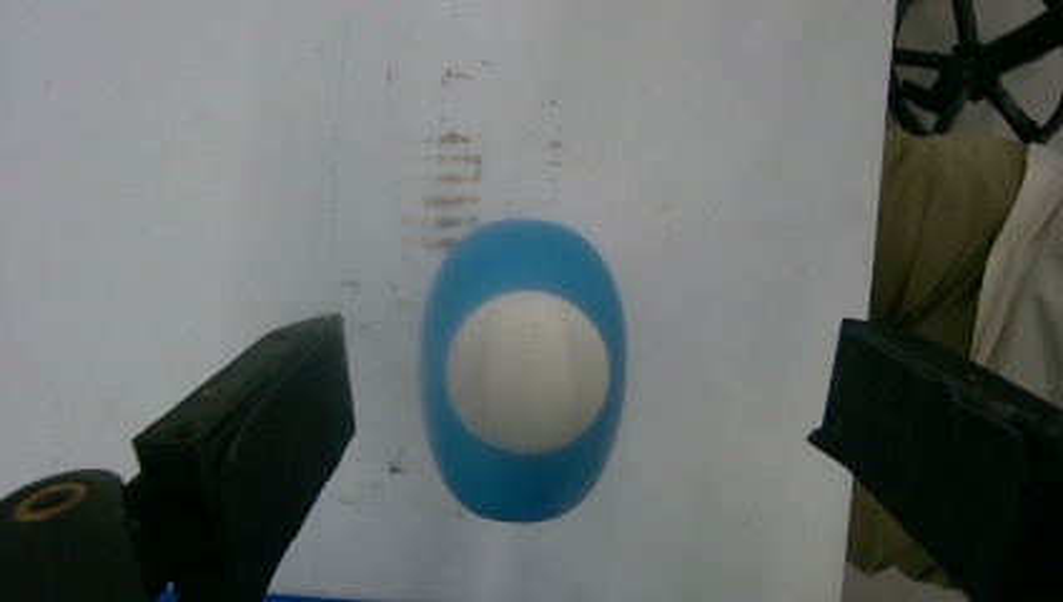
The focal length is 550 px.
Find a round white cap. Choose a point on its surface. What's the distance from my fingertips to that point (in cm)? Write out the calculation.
Where the fingertips would meet: at (578, 337), depth ~ 11.4 cm
Round white cap: at (527, 374), depth ~ 10.1 cm
Ahead = object depth - fingertip depth = 10.1 - 11.4 = -1.3 cm
Right of the fingertips ~ -1.0 cm
Down from the fingertips ~ 0.6 cm
Total distance = sqrt(ahead**2 + right**2 + down**2) = sqrt((-1.3)**2 + (-1.0)**2 + 0.6**2) = 1.7 cm
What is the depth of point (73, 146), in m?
0.284
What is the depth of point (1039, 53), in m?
0.812
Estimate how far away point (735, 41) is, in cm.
29.7
